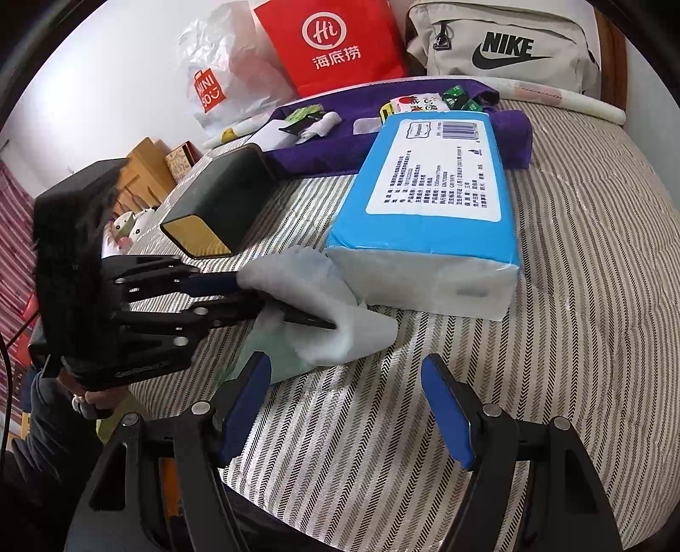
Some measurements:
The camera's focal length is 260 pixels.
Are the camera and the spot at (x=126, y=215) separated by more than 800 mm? Yes
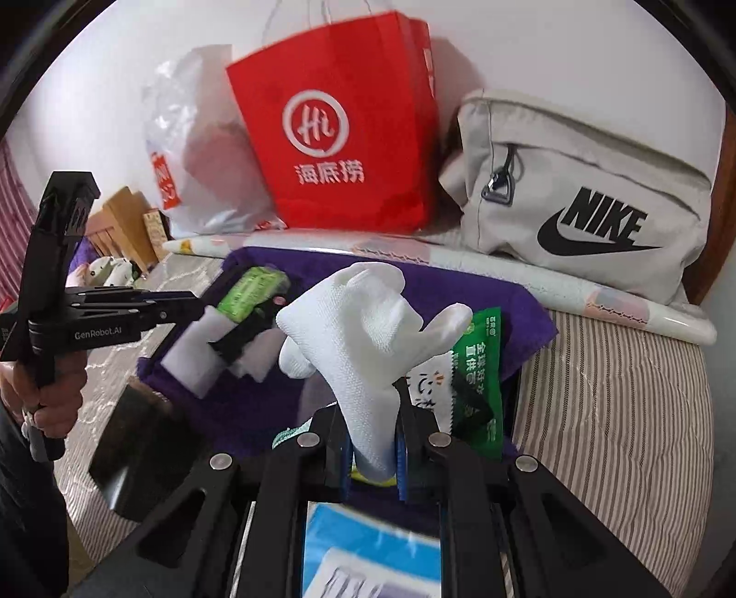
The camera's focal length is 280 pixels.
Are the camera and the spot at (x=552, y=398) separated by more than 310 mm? No
